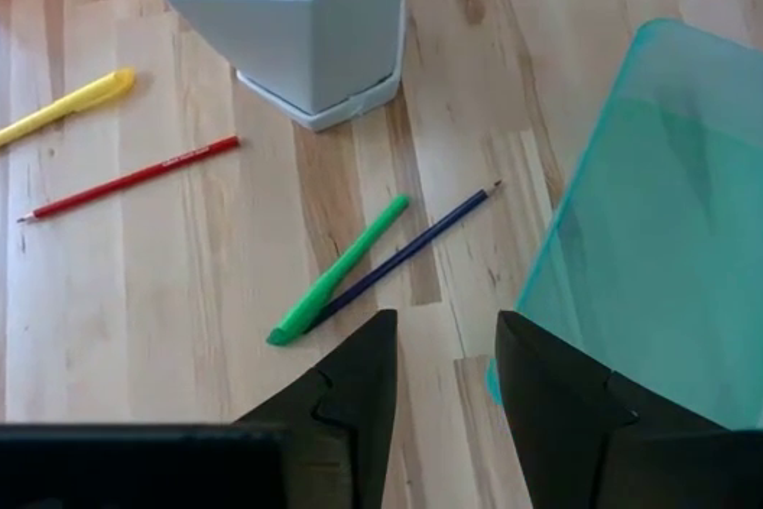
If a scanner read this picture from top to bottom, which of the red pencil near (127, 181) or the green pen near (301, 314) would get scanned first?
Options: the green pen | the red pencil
the red pencil

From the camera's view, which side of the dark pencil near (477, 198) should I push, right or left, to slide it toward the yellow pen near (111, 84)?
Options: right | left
right

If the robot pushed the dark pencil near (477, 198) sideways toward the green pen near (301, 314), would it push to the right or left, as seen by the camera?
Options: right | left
left

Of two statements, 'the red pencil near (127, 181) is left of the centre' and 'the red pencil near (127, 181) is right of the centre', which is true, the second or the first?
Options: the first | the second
the first

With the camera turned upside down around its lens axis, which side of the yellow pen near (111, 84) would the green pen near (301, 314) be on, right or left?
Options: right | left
left

